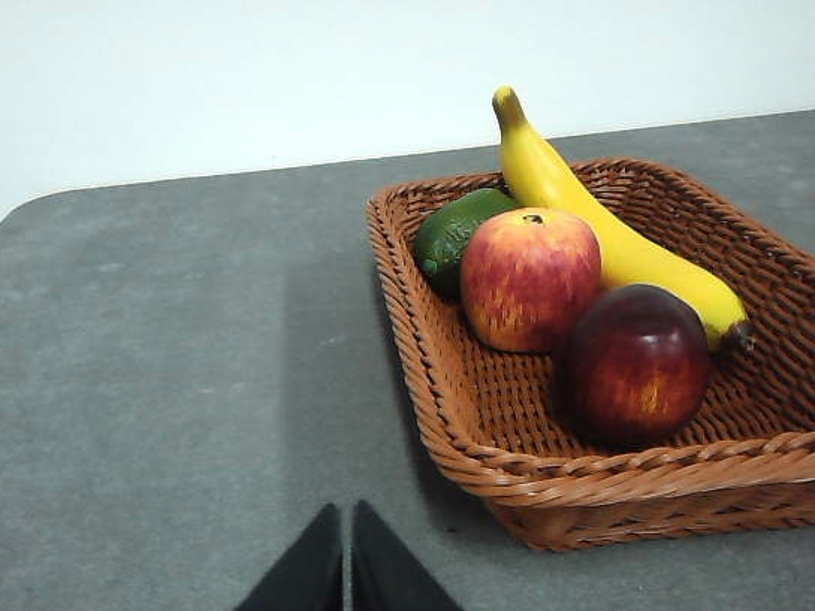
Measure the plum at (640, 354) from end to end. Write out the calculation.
Real size ≈ 6.7 cm
Edges: (597, 441), (671, 294)
Apparent size = √((671 − 597)² + (441 − 294)²) = 165 px
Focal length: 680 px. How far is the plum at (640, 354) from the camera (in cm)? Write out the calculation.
Depth = focal length × real size ÷ apparent size = 680 × 6.7 ÷ 165 = 27.6 cm
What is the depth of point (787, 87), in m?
0.718
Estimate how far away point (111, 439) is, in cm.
34.3
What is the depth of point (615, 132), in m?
0.724
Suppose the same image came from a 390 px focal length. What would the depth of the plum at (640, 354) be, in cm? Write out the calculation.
Depth = focal length × real size ÷ apparent size = 390 × 6.7 ÷ 165 = 15.8 cm
